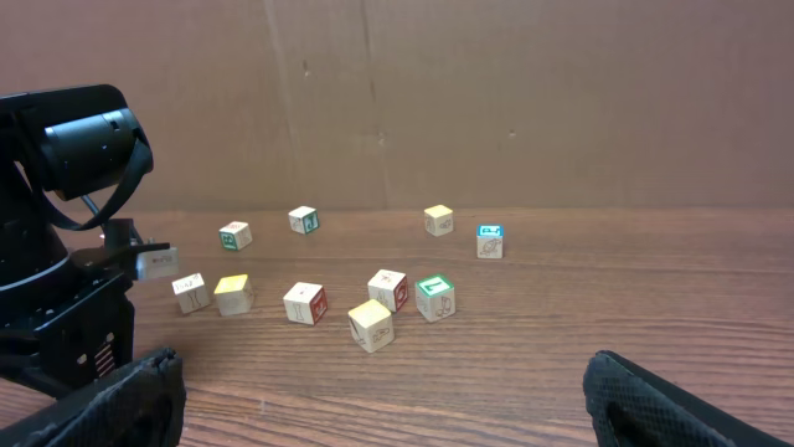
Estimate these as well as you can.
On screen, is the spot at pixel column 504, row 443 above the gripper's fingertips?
no
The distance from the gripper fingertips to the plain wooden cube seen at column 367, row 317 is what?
~27.2 centimetres
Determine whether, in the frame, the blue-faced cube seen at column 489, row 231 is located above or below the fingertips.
above
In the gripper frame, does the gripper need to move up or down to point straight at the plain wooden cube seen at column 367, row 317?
down
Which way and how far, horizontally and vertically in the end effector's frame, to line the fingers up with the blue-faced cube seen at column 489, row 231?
11.2 centimetres to the right, 13.8 centimetres down
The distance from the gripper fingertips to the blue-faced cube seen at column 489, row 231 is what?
~40.2 centimetres
